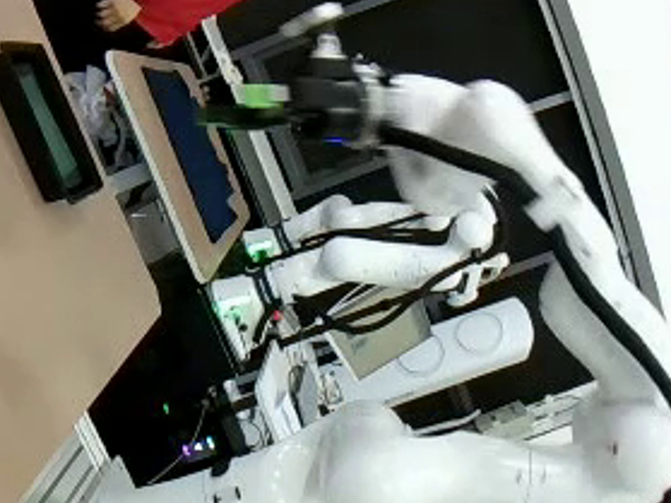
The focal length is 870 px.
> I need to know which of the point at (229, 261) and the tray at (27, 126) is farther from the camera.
The point at (229, 261)
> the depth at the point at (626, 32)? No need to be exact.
Around 15 ft
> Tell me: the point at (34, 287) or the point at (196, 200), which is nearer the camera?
The point at (34, 287)
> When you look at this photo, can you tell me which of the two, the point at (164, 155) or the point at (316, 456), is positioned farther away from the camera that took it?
The point at (164, 155)
